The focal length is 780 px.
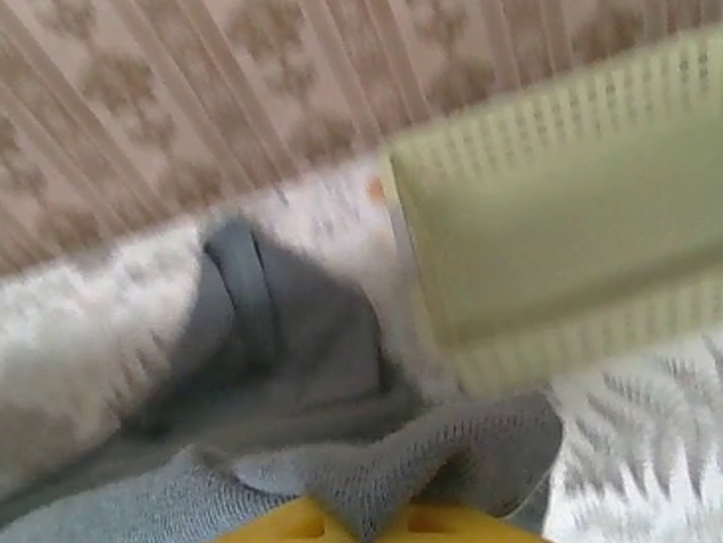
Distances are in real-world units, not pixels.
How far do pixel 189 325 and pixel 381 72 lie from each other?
28.6 cm

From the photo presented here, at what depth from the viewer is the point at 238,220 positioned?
2.386 feet

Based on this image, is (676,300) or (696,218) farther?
(696,218)

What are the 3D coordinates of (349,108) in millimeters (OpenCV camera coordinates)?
(-11, -154, 723)

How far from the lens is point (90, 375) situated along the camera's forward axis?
69.8 cm

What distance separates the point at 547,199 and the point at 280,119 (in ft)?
0.848

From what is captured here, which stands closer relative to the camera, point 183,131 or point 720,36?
point 720,36

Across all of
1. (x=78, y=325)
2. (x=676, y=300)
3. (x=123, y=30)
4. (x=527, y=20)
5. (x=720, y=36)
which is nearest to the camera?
(x=676, y=300)

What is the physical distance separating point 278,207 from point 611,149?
308mm

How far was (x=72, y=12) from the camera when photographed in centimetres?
60.8

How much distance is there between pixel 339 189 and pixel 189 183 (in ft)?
0.515

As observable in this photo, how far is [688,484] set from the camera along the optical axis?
489 millimetres

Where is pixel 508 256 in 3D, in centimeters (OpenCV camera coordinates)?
(11.7, -1.2, 62.1)

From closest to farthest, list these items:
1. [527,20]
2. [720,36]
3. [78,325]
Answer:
1. [720,36]
2. [527,20]
3. [78,325]

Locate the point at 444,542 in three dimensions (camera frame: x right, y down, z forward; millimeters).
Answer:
(8, 26, 77)

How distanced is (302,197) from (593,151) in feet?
0.887

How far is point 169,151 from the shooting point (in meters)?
0.734

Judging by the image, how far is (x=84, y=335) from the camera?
0.729m

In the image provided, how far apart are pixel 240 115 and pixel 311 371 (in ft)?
0.832

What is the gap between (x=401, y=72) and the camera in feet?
2.299

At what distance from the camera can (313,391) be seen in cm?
60.6

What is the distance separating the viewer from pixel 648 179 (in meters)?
0.619

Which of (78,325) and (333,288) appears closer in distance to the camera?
(333,288)
